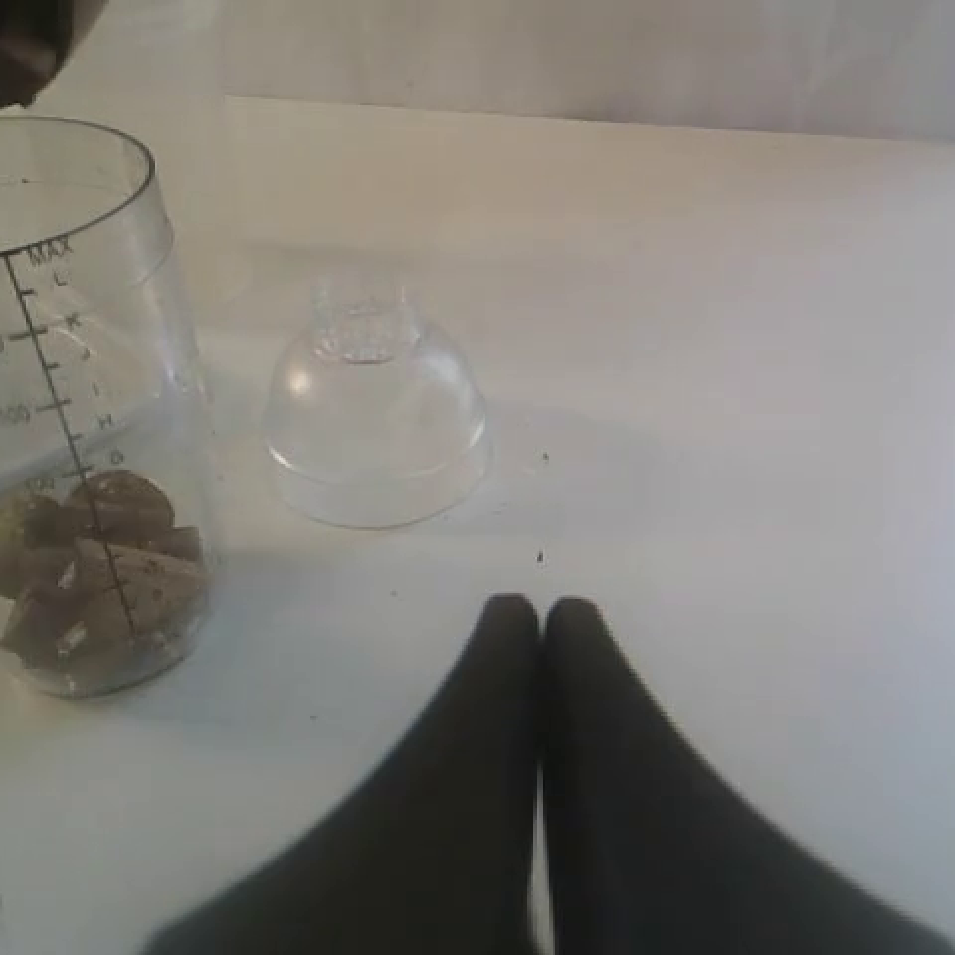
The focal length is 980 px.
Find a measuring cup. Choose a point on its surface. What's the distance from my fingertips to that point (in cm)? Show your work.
Where the fingertips would meet: at (542, 714), depth ≈ 12.0 cm
Measuring cup: at (52, 462), depth ≈ 24.0 cm
Forward = object depth − fingertip depth = 24.0 − 12.0 = 12.0 cm
Right of the fingertips ≈ -11.7 cm
Down from the fingertips ≈ -2.8 cm
Distance = √(forward² + right² + down²) = √(12.0² + (-11.7)² + (-2.8)²) = 17.0 cm
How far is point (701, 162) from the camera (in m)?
0.668
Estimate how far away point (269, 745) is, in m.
0.289
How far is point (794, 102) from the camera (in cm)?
70.0
